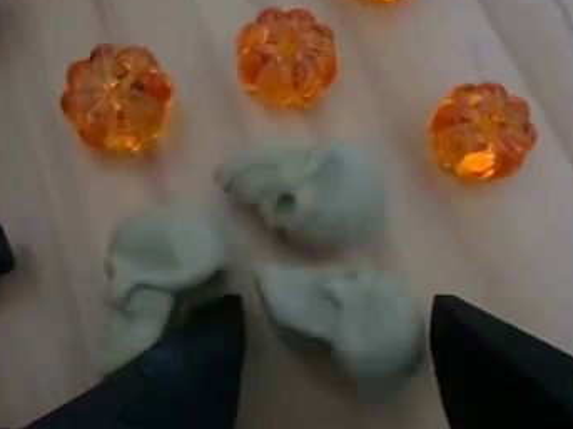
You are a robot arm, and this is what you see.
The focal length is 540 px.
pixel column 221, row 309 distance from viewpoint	10 cm
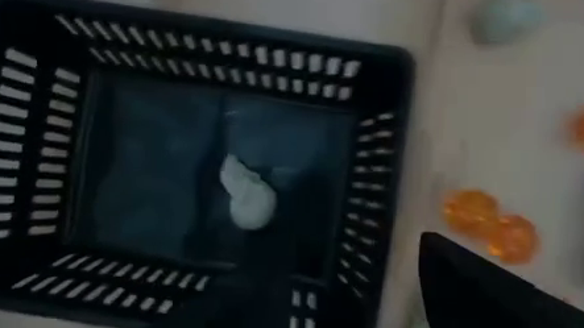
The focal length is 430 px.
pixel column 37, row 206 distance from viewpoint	19 cm
